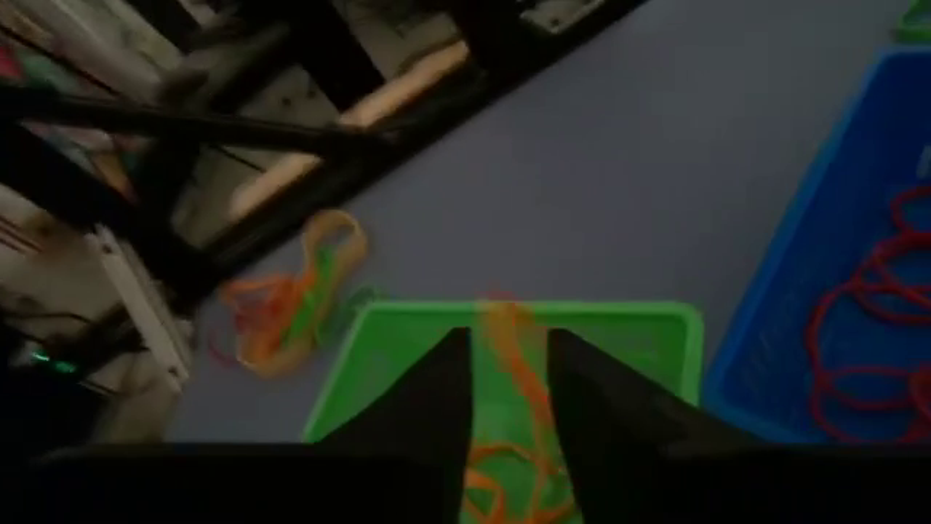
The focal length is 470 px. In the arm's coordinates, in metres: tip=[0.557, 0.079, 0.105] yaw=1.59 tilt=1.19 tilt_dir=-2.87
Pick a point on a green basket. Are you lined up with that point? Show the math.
Green basket: pixel (648, 334)
Where the gripper would land, going straight down: (652, 487)
Gap right in the picture ≈ 0.022 m
Gap up in the picture ≈ 0.031 m
Picture right, in the arm's axes = (cos(yaw), sin(yaw)) = (cos(1.59), sin(1.59)) = (-0.019, 1.000)
Picture up, in the arm's axes = (-sin(yaw), cos(yaw)) = (-1.000, -0.019)
Move = gap right × picture right + gap up × picture up = 0.022 × (-0.019, 1.000) + 0.031 × (-1.000, -0.019) = (-0.031, 0.021) m
Target = tip + move = (0.557, 0.079) + (-0.031, 0.021) = (0.526, 0.100) m
Length of the move = √((-0.031)² + 0.021²) = 0.037 m
Lined up (within 0.02 m)? 0.037 ≥ 0.02, so no
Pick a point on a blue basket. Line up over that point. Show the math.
Blue basket: pixel (870, 165)
Where the gripper would land, going straight down: (652, 487)
Gap right in the picture ≈ 0.115 m
Gap up in the picture ≈ 0.087 m
Picture right, in the arm's axes = (cos(yaw), sin(yaw)) = (cos(1.59), sin(1.59)) = (-0.019, 1.000)
Picture up, in the arm's axes = (-sin(yaw), cos(yaw)) = (-1.000, -0.019)
Move = gap right × picture right + gap up × picture up = 0.115 × (-0.019, 1.000) + 0.087 × (-1.000, -0.019) = (-0.089, 0.113) m
Target = tip + move = (0.557, 0.079) + (-0.089, 0.113) = (0.468, 0.192) m
Length of the move = √((-0.089)² + 0.113²) = 0.144 m
Lined up to begin with (within 0.02 m)? 0.144 ≥ 0.02, so no
